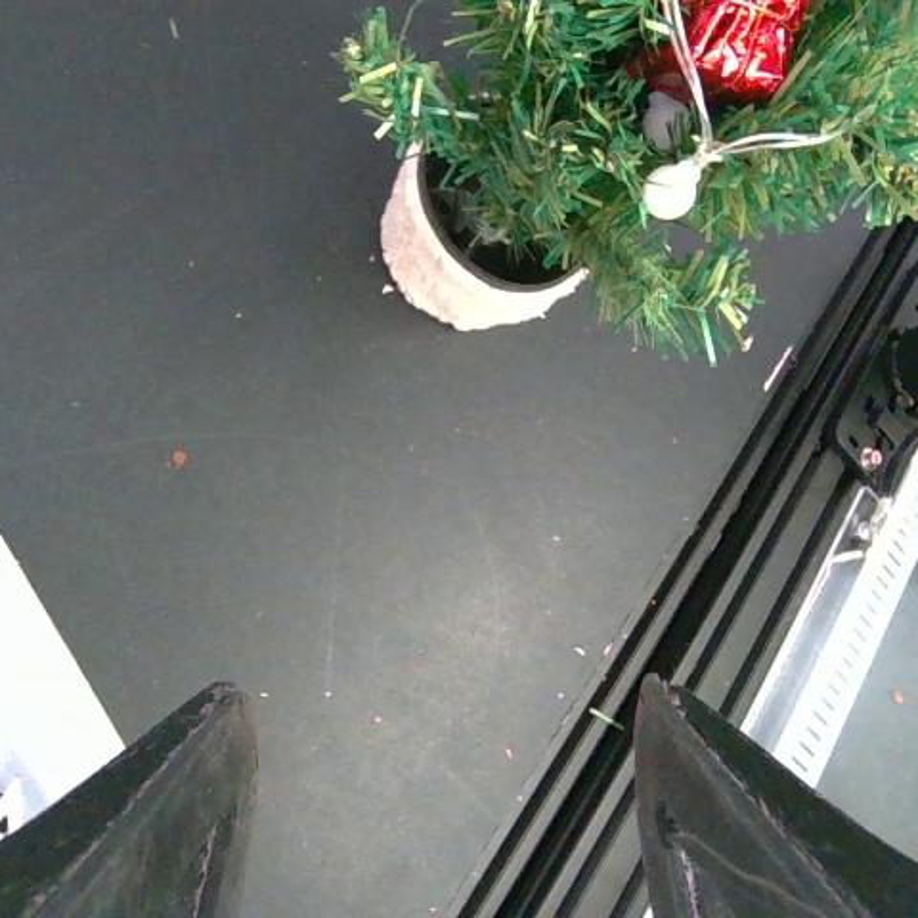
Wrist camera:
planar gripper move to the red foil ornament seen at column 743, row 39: 76 mm right, 88 mm up
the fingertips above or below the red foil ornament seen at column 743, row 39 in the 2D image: below
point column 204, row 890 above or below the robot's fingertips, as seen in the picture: below
